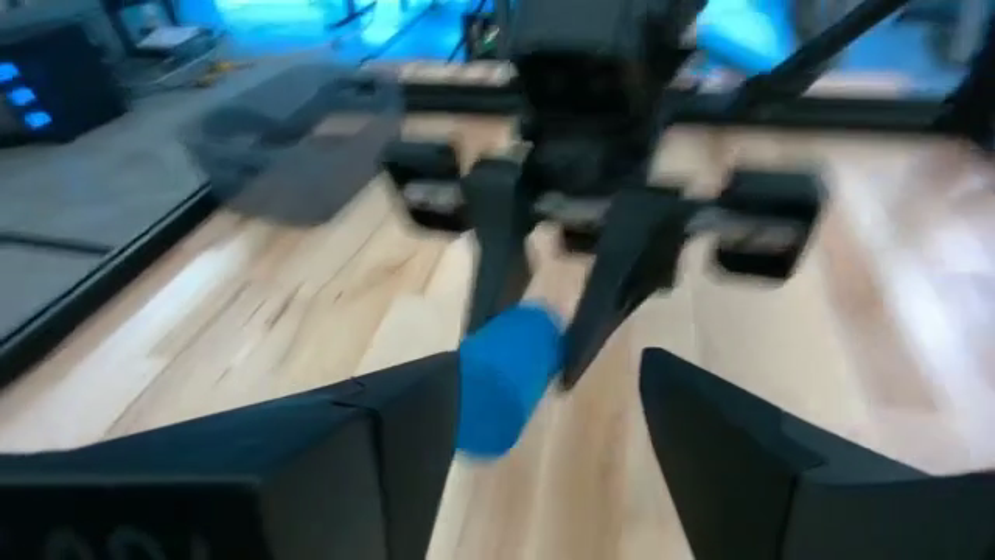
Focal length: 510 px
claw tip to the round blue block at (513, 350) distance: 4 centimetres
